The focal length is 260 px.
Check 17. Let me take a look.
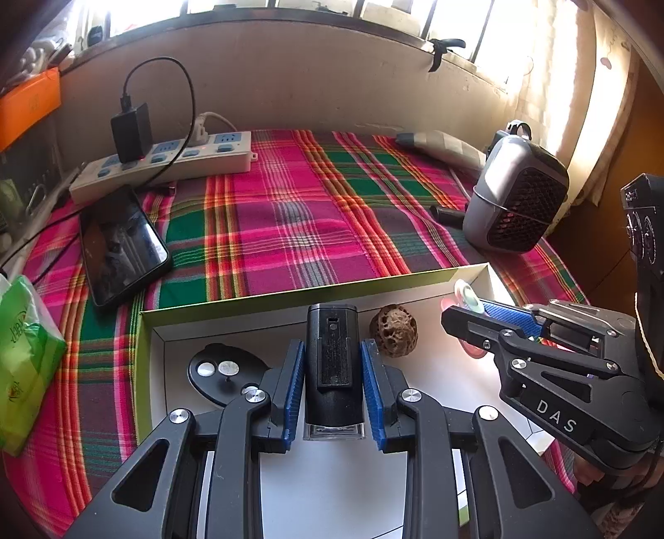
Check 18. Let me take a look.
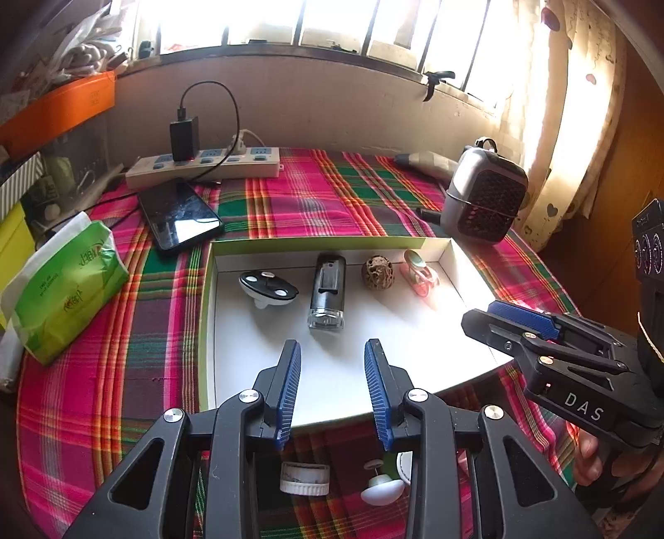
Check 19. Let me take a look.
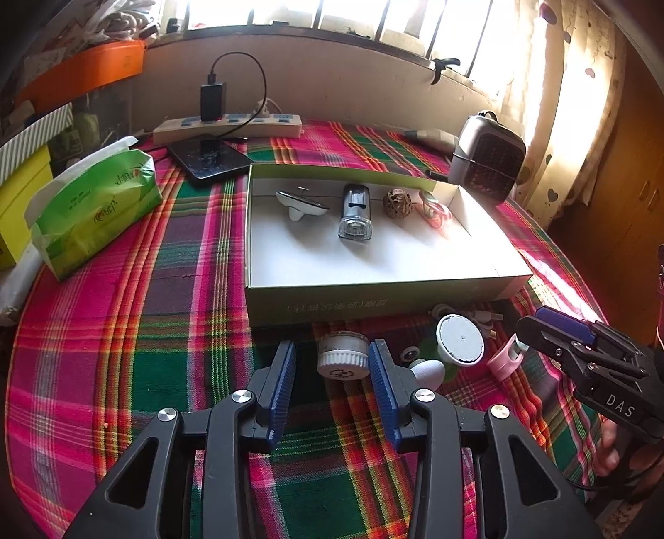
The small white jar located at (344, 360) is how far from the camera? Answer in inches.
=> 4.6 inches
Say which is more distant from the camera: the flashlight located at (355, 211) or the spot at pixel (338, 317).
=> the flashlight located at (355, 211)
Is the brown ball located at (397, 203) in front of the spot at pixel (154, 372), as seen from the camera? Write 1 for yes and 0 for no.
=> 0
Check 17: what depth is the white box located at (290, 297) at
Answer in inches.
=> 5.3 inches
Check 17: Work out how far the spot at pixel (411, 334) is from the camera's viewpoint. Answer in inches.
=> 5.5 inches
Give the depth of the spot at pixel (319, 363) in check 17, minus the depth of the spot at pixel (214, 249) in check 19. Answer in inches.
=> -2.9 inches
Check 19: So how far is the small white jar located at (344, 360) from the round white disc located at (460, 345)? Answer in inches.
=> 2.6 inches
